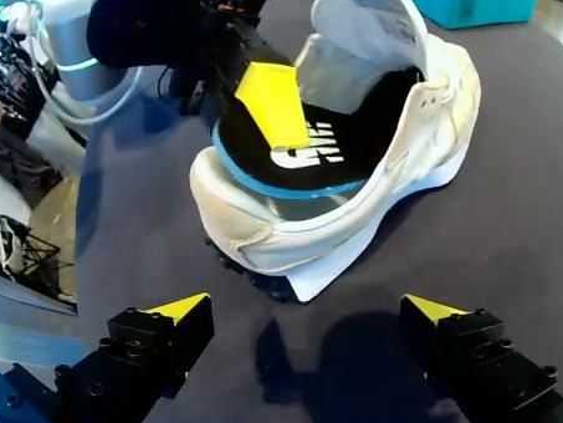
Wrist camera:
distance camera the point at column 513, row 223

approx. 16.0 centimetres

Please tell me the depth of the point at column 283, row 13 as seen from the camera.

approx. 38.2 centimetres

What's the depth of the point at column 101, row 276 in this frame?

approx. 25.8 centimetres

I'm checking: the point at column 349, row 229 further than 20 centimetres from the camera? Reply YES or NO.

NO

